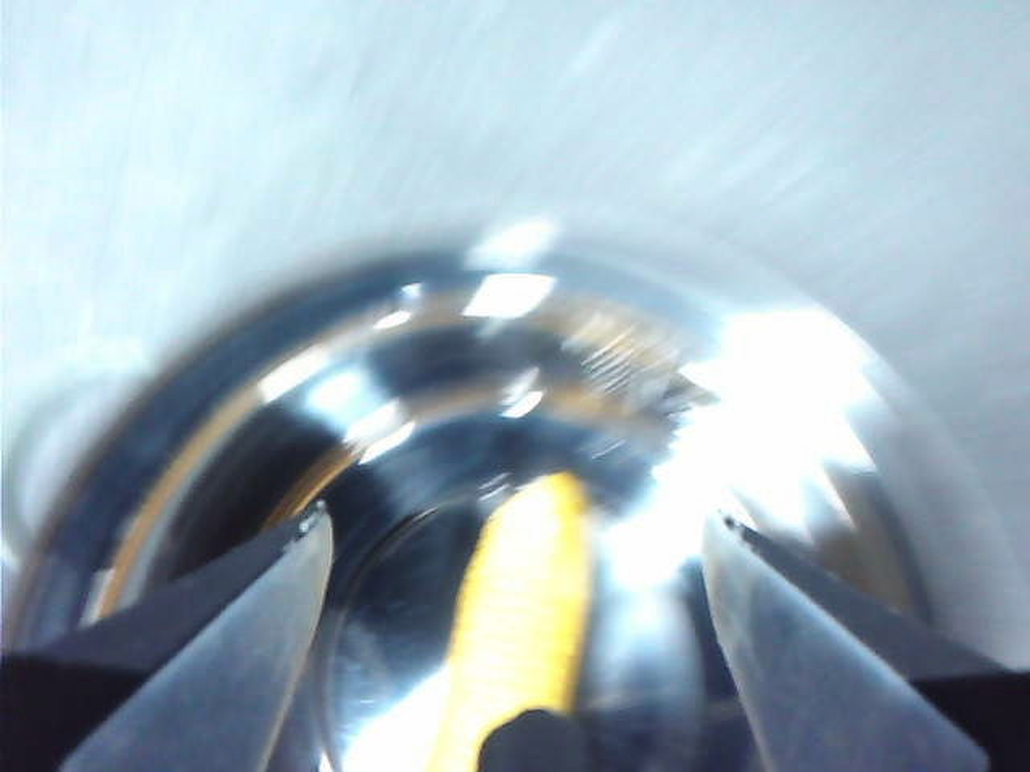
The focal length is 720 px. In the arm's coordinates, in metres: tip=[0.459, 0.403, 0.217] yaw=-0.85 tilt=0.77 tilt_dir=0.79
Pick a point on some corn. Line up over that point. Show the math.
Corn: at (523, 618)
Going straight down, the gripper lands at: (552, 625)
Gap right in the image ≈ -0.009 m
Gap up in the image ≈ 0.002 m
Image right, in the arm's axes = (cos(yaw), sin(yaw)) = (cos(-0.85), sin(-0.85)) = (0.660, -0.751)
Image up, in the arm's axes = (-sin(yaw), cos(yaw)) = (0.751, 0.660)
Move = gap right × image right + gap up × image up = -0.009 × (0.660, -0.751) + 0.002 × (0.751, 0.660) = (-0.004, 0.008) m
Target = tip + move = (0.459, 0.403) + (-0.004, 0.008) = (0.455, 0.411) m
Length of the move = √((-0.004)² + 0.008²) = 0.009 m
Lined up before moving (within 0.02 m)? 0.009 < 0.02, so yes
